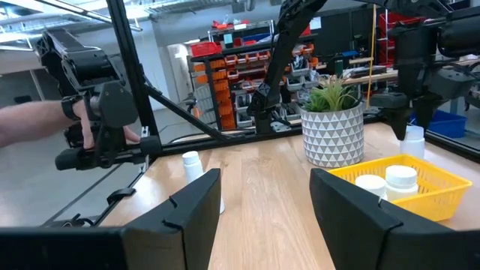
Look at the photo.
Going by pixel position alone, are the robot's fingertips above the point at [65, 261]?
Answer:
yes
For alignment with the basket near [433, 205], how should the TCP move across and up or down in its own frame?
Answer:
right: 24.0 centimeters; down: 13.9 centimeters
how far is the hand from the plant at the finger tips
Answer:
44.1 centimeters
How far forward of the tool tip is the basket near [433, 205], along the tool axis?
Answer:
16.7 centimeters
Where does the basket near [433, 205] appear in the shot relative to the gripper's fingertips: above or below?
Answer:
below
